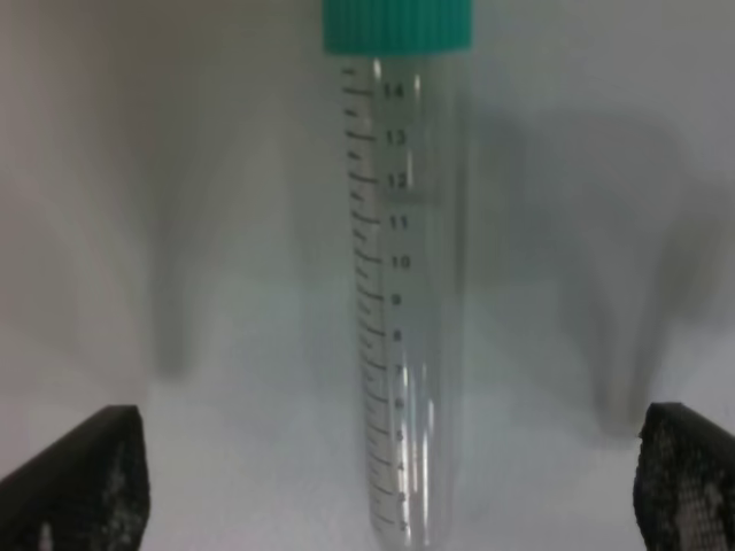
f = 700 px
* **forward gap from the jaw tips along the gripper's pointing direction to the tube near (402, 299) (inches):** 1
